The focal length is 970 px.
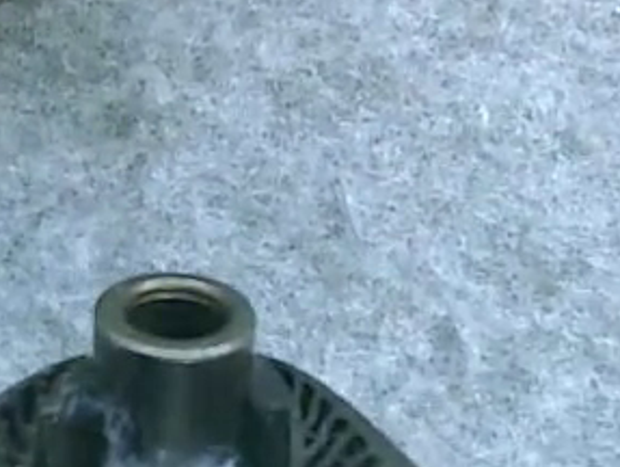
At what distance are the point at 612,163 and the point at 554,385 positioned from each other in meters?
0.042

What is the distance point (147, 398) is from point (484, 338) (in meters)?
0.080

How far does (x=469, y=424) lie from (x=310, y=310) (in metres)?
0.034

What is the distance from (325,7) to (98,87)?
46 mm

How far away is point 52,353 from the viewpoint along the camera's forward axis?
0.173m

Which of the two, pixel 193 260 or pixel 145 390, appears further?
pixel 193 260

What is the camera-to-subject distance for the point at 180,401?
0.357 ft

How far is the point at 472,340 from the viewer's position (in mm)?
172

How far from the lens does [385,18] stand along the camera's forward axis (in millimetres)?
186

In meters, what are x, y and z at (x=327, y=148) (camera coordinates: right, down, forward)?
(0.003, -0.016, 0.180)

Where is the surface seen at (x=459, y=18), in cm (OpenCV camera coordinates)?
(2.8, -4.1, 18.5)

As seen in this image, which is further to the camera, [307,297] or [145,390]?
[307,297]

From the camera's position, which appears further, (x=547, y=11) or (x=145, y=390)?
(x=547, y=11)

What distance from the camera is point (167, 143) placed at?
0.182m

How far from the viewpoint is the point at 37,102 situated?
18.4 cm

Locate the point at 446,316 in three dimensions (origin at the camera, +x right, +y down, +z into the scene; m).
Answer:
(0.024, 0.015, 0.173)

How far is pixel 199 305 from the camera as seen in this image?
0.119m

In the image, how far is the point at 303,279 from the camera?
17.5 centimetres

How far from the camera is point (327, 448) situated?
0.362ft

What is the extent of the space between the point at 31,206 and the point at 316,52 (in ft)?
0.199
